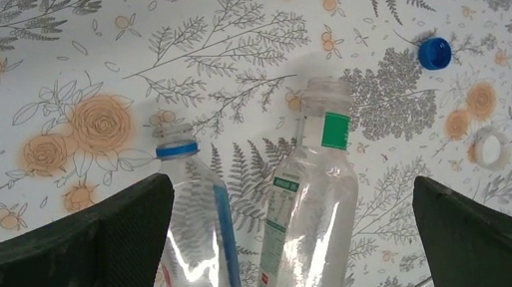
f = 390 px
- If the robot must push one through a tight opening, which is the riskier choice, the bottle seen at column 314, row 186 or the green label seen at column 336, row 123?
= the bottle
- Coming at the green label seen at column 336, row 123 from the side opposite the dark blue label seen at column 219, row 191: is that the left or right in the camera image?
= right
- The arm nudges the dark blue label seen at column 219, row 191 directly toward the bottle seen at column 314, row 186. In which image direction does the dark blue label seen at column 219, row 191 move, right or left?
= right
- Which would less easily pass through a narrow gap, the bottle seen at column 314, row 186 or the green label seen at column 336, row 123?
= the bottle
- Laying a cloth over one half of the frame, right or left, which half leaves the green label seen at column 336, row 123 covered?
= right
